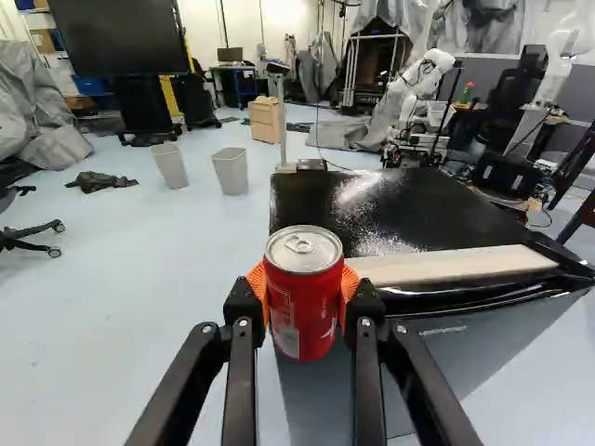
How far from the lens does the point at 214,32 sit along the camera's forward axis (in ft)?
17.652

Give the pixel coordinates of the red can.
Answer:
(304, 308)

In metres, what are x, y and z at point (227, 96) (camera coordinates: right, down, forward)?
(-2.220, -3.896, 6.320)

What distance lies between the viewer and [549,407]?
808 millimetres

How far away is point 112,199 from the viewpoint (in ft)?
6.944

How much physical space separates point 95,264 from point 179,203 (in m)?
0.829

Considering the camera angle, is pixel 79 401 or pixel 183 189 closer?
pixel 79 401

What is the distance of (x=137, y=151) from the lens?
3271 mm

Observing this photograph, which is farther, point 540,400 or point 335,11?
point 335,11

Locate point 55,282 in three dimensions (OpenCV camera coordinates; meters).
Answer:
(-1.495, 0.303, 1.292)

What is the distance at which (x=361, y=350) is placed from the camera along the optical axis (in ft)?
0.386

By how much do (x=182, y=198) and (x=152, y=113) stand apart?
229.0cm

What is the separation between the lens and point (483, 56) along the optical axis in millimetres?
2403

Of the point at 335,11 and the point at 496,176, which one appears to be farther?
the point at 335,11

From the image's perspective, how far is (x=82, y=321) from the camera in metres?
1.105

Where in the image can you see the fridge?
[400, 207]

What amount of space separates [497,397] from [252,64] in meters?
7.377

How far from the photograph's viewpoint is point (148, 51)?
2.765 meters

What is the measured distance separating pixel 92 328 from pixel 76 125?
3.571 meters
